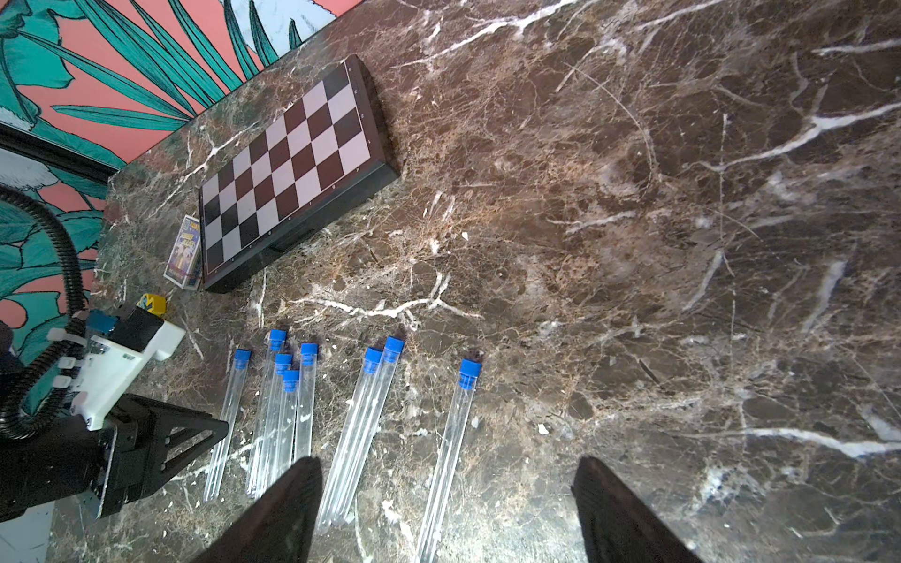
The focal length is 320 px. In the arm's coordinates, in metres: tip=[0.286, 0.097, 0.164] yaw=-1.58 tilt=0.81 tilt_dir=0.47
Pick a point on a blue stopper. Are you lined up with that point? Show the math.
Blue stopper: pixel (470, 368)
Spot straight below the gripper: (540, 413)
Offset right in the image ≈ -0.049 m
Offset up in the image ≈ 0.029 m
Image right, in the arm's axes = (cos(yaw), sin(yaw)) = (cos(-1.58), sin(-1.58)) = (-0.009, -1.000)
Image up, in the arm's axes = (-sin(yaw), cos(yaw)) = (1.000, -0.009)
Move = offset right · image right + offset up · image up = -0.049 · (-0.009, -1.000) + 0.029 · (1.000, -0.009) = (0.029, 0.049) m
Goal = tip + move = (0.286, 0.097) + (0.029, 0.049) = (0.315, 0.146) m
Distance to move = √(0.029² + 0.049²) = 0.057 m
Lined up (within 0.02 m)? 0.057 ≥ 0.02, so no
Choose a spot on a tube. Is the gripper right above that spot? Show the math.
Tube: pixel (242, 354)
Spot straight below the gripper: (540, 413)
Offset right in the image ≈ -0.335 m
Offset up in the image ≈ 0.042 m
Image right, in the arm's axes = (cos(yaw), sin(yaw)) = (cos(-1.58), sin(-1.58)) = (-0.009, -1.000)
Image up, in the arm's axes = (-sin(yaw), cos(yaw)) = (1.000, -0.009)
Move = offset right · image right + offset up · image up = -0.335 · (-0.009, -1.000) + 0.042 · (1.000, -0.009) = (0.045, 0.335) m
Goal = tip + move = (0.286, 0.097) + (0.045, 0.335) = (0.331, 0.432) m
Distance to move = √(0.045² + 0.335²) = 0.338 m
Lined up (within 0.02 m)? 0.338 ≥ 0.02, so no
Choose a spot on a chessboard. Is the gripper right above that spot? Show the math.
Chessboard: pixel (311, 169)
Spot straight below the gripper: (540, 413)
Offset right in the image ≈ -0.217 m
Offset up in the image ≈ 0.221 m
Image right, in the arm's axes = (cos(yaw), sin(yaw)) = (cos(-1.58), sin(-1.58)) = (-0.009, -1.000)
Image up, in the arm's axes = (-sin(yaw), cos(yaw)) = (1.000, -0.009)
Move = offset right · image right + offset up · image up = -0.217 · (-0.009, -1.000) + 0.221 · (1.000, -0.009) = (0.223, 0.215) m
Goal = tip + move = (0.286, 0.097) + (0.223, 0.215) = (0.509, 0.312) m
Distance to move = √(0.223² + 0.215²) = 0.310 m
Lined up (within 0.02 m)? 0.310 ≥ 0.02, so no
